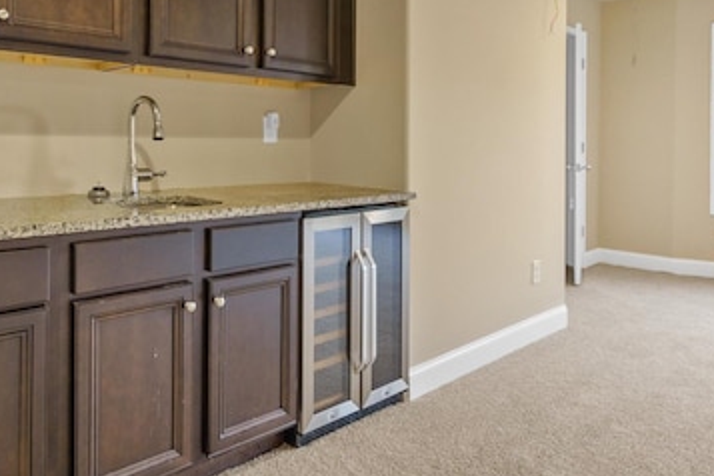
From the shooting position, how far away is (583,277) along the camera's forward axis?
572 cm

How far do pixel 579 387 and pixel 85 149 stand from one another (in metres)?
2.51

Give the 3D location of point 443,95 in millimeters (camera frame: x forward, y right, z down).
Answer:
(2979, 401, -686)

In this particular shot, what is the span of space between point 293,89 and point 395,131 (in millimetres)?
612

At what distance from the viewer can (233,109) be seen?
285 centimetres

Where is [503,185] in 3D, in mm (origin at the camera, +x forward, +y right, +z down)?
(3496, 783, -300)

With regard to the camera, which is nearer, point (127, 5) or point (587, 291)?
point (127, 5)

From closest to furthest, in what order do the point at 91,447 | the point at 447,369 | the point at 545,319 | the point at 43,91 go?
the point at 91,447 < the point at 43,91 < the point at 447,369 < the point at 545,319

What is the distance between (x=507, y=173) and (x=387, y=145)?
948 mm

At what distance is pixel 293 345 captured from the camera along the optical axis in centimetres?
241

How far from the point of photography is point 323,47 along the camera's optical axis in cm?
280

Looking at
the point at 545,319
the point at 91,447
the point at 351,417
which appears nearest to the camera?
the point at 91,447

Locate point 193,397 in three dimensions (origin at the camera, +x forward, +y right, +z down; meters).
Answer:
(2.08, -0.55, 0.52)

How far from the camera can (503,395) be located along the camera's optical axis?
3.07 meters

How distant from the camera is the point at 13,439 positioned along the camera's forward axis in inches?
65.1

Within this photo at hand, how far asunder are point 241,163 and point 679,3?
470 centimetres

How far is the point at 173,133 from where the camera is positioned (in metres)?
2.62

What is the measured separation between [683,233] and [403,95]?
420 centimetres

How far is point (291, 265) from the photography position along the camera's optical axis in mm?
2347

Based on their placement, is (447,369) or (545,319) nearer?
(447,369)

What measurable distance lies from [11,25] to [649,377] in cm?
325

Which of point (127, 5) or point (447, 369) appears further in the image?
point (447, 369)

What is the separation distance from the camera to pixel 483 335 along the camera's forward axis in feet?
11.3
